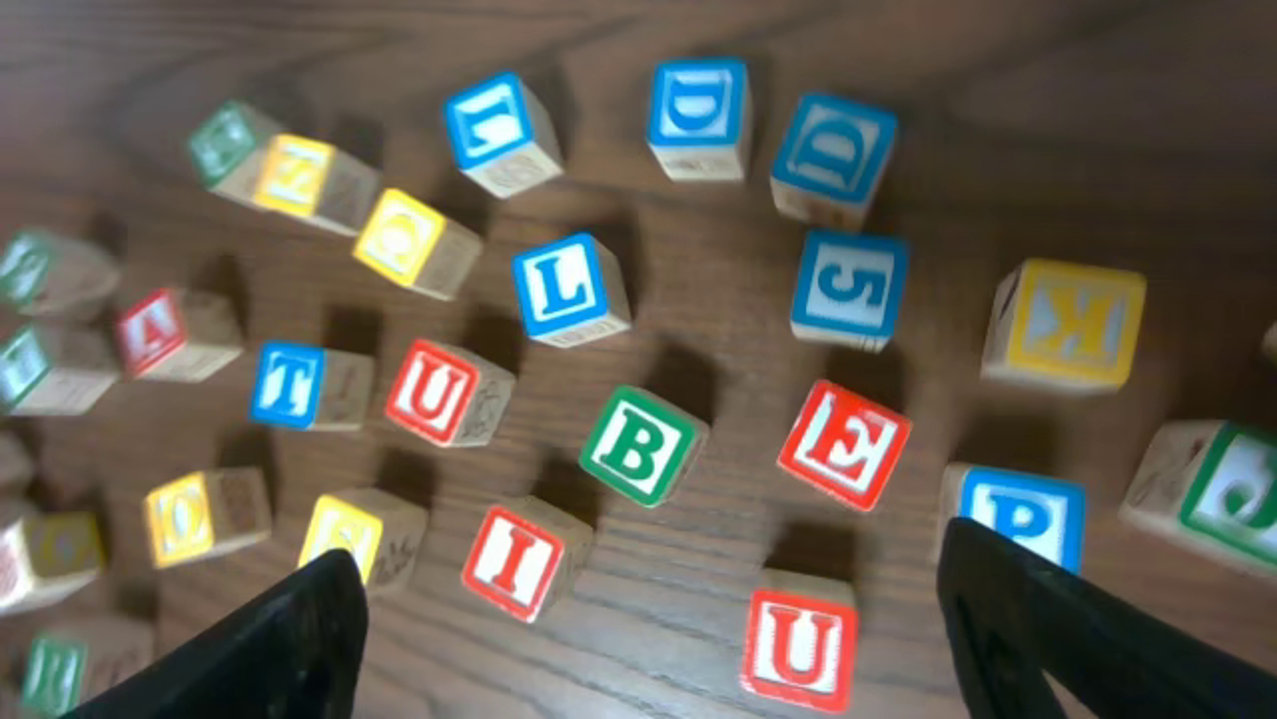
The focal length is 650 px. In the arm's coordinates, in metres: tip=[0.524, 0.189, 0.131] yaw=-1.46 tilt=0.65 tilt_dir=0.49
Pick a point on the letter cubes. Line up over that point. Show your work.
Letter cubes: at (843, 444)
Going straight down, the gripper lands at: (738, 522)
Offset right in the image ≈ 0.035 m
Offset up in the image ≈ 0.026 m
Image right, in the arm's axes = (cos(yaw), sin(yaw)) = (cos(-1.46), sin(-1.46)) = (0.111, -0.994)
Image up, in the arm's axes = (-sin(yaw), cos(yaw)) = (0.994, 0.111)
Move = offset right · image right + offset up · image up = 0.035 · (0.111, -0.994) + 0.026 · (0.994, 0.111) = (0.030, -0.032) m
Goal = tip + move = (0.524, 0.189) + (0.030, -0.032) = (0.554, 0.157) m
Distance to move = √(0.030² + (-0.032)²) = 0.044 m
Lined up already (within 0.02 m)? 0.044 ≥ 0.02, so no
